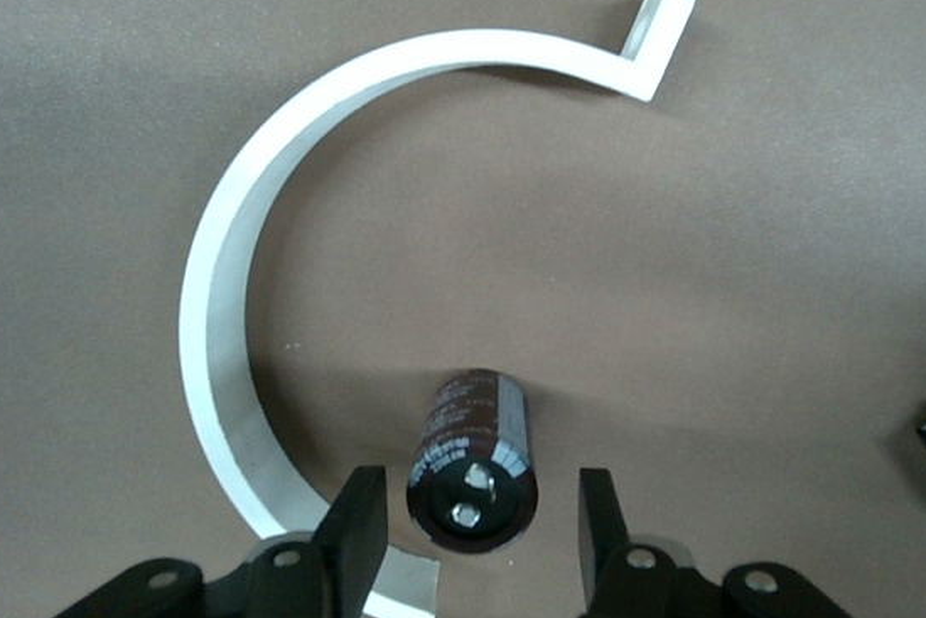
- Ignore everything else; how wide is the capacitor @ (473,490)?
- I'd estimate 2.6 cm.
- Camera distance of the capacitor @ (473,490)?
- About 14.5 cm from the camera.
